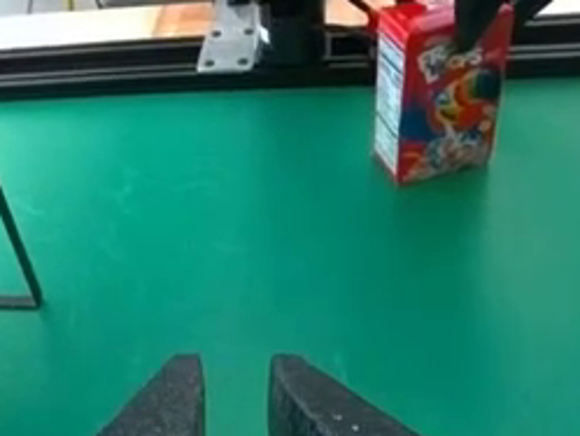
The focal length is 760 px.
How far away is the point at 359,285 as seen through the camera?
1.630 feet

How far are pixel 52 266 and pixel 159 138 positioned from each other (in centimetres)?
16.0

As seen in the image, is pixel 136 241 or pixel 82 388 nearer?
pixel 82 388

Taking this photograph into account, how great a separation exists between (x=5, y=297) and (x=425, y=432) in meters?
0.285

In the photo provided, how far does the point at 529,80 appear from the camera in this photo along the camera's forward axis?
2.172 ft

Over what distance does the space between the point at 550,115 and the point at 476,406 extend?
0.285 metres

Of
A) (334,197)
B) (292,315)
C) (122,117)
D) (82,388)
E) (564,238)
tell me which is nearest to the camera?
(82,388)

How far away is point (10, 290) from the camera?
1.646 feet

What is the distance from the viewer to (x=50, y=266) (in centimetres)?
52.0

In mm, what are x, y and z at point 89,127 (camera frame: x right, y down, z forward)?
(-176, -80, 647)

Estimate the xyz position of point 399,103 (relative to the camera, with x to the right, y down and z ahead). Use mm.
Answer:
(71, -76, 530)

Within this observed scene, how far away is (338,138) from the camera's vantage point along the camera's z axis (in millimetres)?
616

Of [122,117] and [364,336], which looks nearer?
[364,336]

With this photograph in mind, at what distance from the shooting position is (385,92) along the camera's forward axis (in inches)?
21.53

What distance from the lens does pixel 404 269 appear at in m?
0.507

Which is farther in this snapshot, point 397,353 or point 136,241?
point 136,241

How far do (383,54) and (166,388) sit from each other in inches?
18.51

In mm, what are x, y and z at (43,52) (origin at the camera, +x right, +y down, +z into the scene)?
(-245, -164, 726)

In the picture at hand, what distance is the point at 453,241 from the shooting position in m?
0.524

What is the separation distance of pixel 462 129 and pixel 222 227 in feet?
0.594

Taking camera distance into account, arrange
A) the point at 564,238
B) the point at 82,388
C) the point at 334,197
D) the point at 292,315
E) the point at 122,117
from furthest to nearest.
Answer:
the point at 122,117, the point at 334,197, the point at 564,238, the point at 292,315, the point at 82,388

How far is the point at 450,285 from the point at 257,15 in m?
0.349

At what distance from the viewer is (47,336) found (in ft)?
1.544
